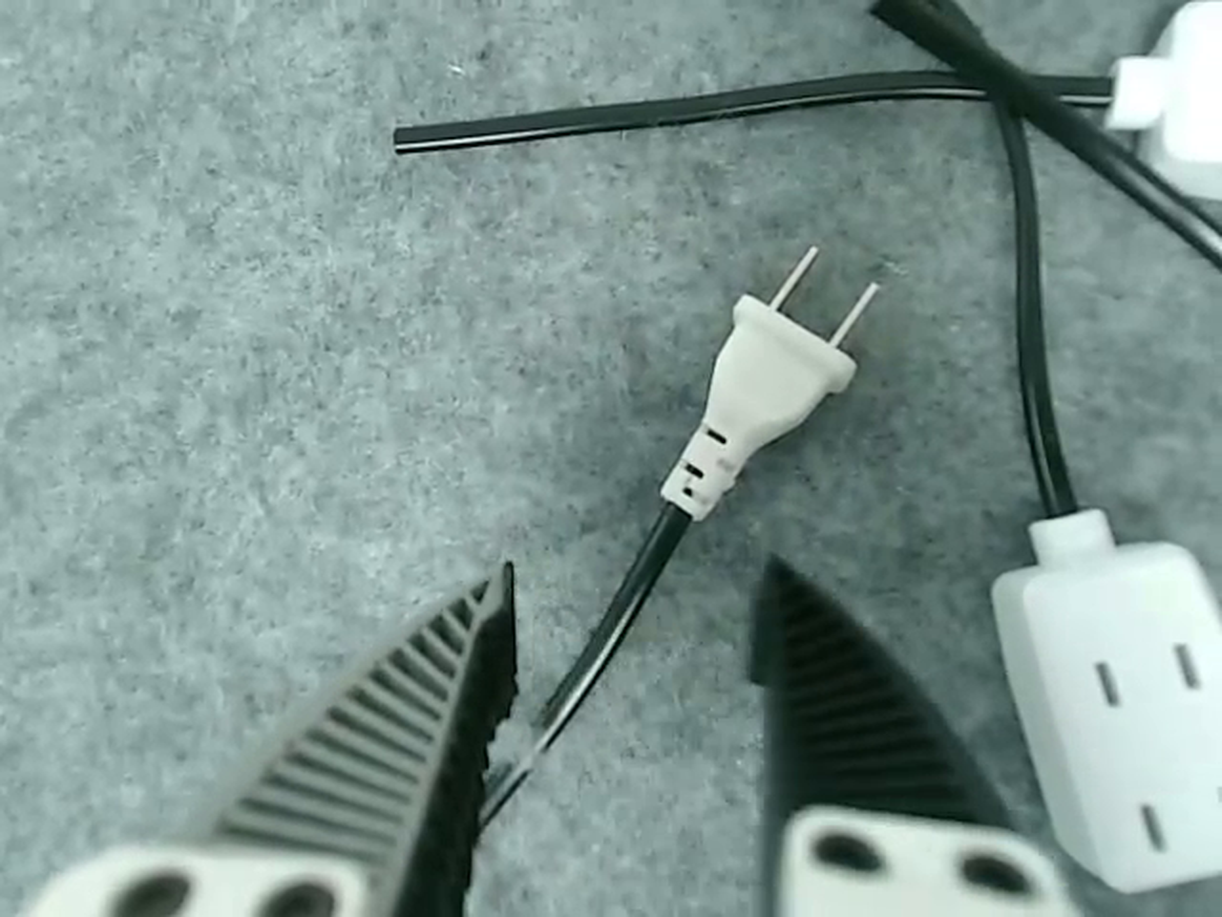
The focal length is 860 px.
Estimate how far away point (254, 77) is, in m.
0.187
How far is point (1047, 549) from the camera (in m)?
0.145
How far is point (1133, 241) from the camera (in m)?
0.157
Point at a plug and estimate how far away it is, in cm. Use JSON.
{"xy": [774, 373], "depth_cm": 15.2}
